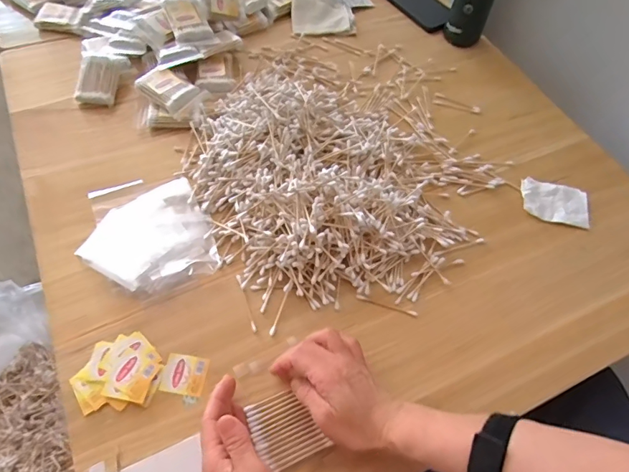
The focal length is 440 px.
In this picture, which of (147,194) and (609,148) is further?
(609,148)

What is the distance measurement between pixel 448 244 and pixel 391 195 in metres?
0.090

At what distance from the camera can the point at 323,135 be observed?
57.9cm

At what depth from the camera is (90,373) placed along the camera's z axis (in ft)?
1.440

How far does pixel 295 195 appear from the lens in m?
0.503

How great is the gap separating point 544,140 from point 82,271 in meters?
0.611

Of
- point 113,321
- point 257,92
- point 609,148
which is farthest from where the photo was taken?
point 609,148

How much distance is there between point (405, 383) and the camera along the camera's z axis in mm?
471

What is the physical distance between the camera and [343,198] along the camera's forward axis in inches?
20.06

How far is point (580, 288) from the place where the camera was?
1.750 feet

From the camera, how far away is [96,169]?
22.49 inches

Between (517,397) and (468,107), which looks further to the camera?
(468,107)

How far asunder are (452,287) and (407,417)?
187 millimetres

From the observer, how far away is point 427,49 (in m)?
0.729

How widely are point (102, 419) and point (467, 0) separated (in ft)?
2.411

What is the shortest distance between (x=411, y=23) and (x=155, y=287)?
23.76 inches

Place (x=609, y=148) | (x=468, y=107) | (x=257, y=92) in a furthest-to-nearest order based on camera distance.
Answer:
(x=609, y=148), (x=468, y=107), (x=257, y=92)

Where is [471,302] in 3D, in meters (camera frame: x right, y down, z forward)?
(0.181, 0.076, 0.507)

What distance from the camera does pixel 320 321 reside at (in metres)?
0.483

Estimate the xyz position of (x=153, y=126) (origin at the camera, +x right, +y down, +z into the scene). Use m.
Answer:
(-0.221, -0.150, 0.604)

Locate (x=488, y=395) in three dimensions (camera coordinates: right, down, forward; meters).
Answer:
(0.189, 0.173, 0.477)

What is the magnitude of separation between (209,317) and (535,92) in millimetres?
568

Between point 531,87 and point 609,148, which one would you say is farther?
point 609,148
